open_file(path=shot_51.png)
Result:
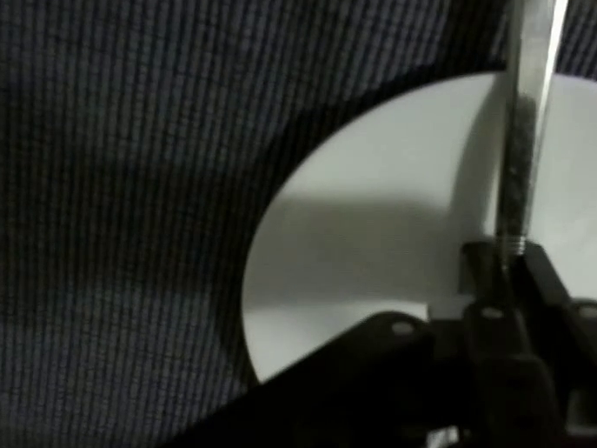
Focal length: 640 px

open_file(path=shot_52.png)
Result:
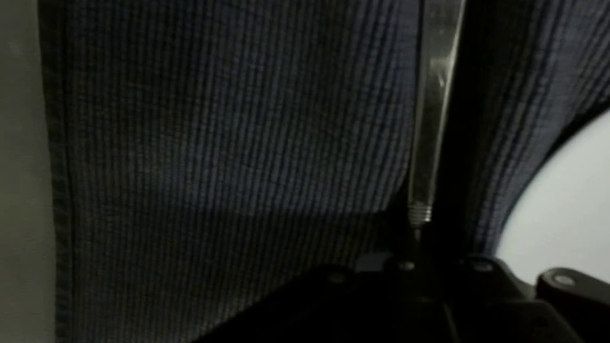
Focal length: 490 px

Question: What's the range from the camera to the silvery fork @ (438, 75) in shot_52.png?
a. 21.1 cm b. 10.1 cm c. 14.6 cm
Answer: c

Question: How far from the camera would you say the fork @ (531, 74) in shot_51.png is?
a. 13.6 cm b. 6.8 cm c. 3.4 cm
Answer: a

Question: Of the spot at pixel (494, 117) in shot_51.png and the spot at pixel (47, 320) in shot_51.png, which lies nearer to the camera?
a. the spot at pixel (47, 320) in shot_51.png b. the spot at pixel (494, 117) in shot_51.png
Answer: b

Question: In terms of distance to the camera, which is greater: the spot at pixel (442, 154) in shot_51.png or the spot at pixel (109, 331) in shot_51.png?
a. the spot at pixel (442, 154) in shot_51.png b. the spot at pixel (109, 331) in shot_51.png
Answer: b

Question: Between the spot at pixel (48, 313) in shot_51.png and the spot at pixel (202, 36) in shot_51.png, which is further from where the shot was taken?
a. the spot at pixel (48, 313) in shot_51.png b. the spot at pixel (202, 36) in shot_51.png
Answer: a

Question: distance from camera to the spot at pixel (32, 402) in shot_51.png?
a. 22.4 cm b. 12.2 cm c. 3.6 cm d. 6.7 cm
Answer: a

